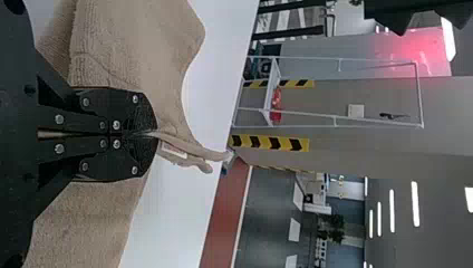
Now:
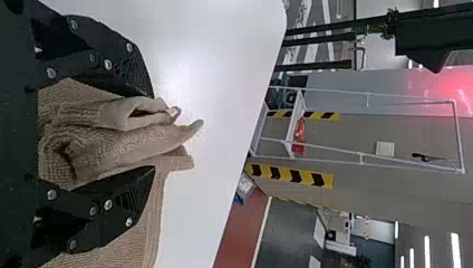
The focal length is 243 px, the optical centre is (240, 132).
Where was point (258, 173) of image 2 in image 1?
[238, 143]
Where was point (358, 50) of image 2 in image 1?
[329, 17]
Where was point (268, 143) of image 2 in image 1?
[246, 113]
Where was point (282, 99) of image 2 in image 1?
[257, 69]
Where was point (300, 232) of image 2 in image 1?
[281, 198]
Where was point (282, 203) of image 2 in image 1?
[263, 172]
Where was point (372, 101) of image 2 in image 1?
[343, 66]
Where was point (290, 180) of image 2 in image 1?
[270, 147]
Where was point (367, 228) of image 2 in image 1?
[341, 189]
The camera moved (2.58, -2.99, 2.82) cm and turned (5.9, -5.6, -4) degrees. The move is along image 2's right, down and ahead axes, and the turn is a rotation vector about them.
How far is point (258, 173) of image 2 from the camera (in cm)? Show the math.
Same point in image 1: (238, 143)
Lens distortion: small
Without the rotation = (238, 143) rotated by (-5.9, 5.6, 4) degrees = (260, 169)
Shift in y = 169 - 173 = -4 px, too small to triangulate
Estimated depth ≈ 229.2 cm
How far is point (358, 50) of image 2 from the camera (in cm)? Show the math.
Same point in image 1: (329, 17)
Lens distortion: small
Without the rotation = (329, 17) rotated by (-5.9, 5.6, 4) degrees = (360, 49)
Shift in x = 360 - 358 = 2 px, too small to triangulate
Estimated depth ≈ 768.9 cm
